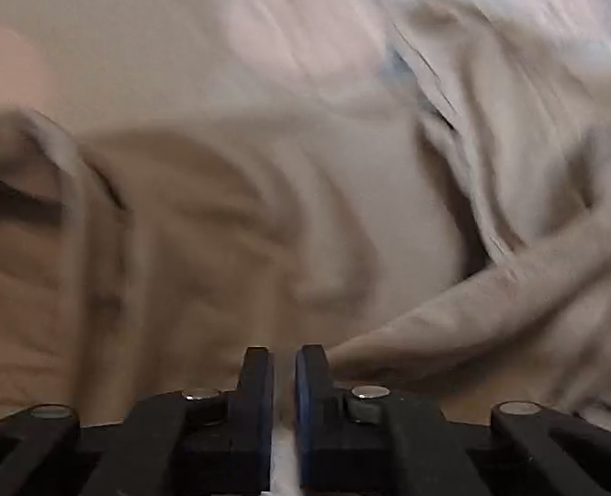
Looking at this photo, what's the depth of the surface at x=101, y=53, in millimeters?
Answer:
262 millimeters.
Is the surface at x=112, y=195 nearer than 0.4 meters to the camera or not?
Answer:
yep
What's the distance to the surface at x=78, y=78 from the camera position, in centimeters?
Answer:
Roughly 25.4 centimeters from the viewpoint.
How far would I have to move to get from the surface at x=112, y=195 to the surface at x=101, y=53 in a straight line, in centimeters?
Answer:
~9.1 centimeters
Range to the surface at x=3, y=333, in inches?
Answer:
The depth is 7.6 inches.
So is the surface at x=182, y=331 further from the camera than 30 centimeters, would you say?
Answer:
nope
